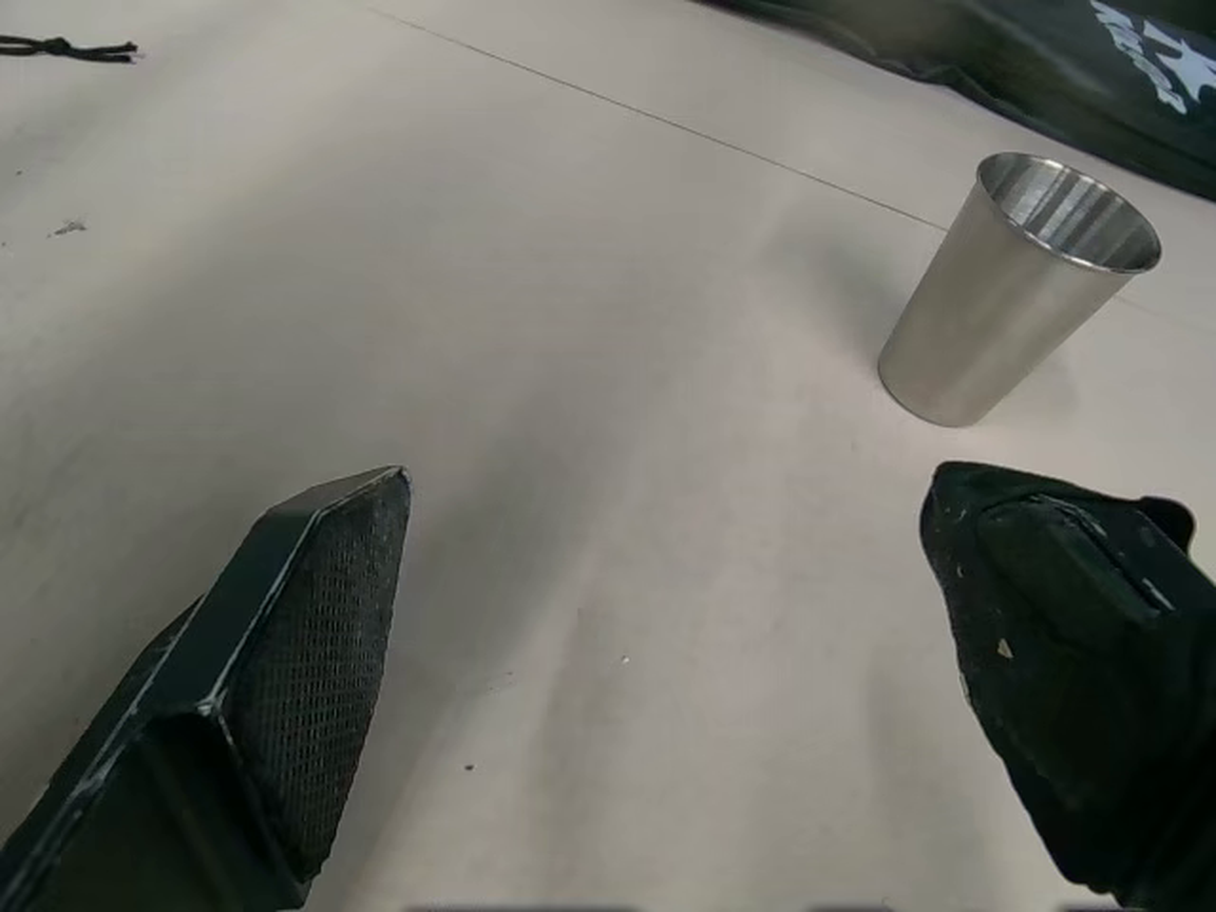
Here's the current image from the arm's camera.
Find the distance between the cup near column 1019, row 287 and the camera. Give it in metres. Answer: About 0.235 m from the camera.
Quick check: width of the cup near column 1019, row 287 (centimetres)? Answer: Around 5.4 cm across.
